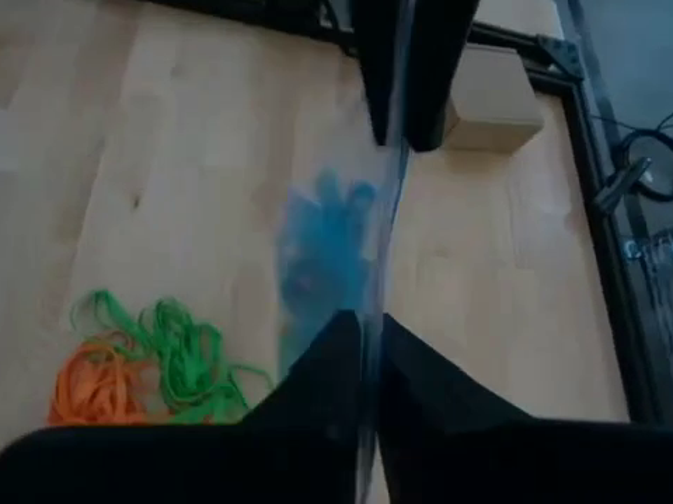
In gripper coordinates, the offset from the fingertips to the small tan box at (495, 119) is 177 millimetres to the right, 20 millimetres up and 397 millimetres forward.
